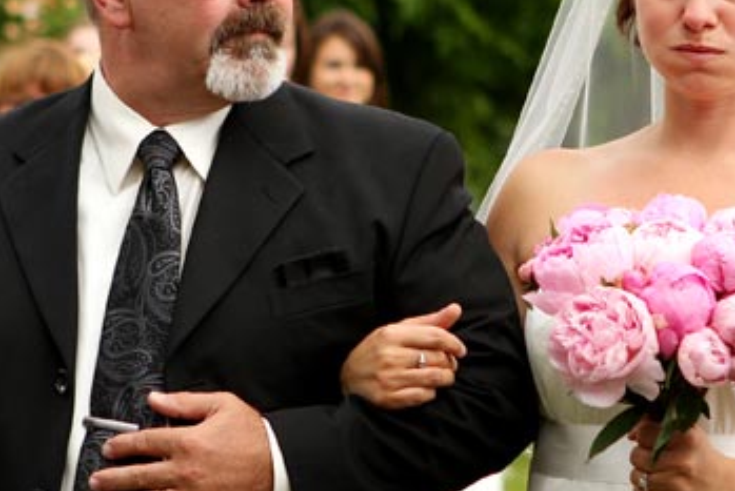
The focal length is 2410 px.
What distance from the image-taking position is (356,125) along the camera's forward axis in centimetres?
425

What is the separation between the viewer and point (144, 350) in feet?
13.2

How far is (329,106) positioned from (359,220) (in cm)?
29

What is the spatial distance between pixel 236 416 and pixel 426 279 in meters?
0.42

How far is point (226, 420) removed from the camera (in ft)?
12.8

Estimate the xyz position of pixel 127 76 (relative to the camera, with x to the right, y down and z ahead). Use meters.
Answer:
(-0.42, -0.30, 4.26)

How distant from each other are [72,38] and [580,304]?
22.1ft

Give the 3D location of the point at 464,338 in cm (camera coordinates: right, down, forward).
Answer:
(16, 16, 407)

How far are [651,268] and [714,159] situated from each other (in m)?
0.62

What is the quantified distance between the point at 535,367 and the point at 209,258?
65cm

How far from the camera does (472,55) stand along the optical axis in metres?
27.5

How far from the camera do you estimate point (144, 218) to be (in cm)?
412

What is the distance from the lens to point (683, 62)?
442cm

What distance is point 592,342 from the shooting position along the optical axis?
12.8 ft

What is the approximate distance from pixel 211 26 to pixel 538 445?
106cm

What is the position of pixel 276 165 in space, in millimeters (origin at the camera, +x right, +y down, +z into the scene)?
(-155, -137, 4145)

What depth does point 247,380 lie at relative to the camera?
401cm

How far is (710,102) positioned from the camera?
4.51 m
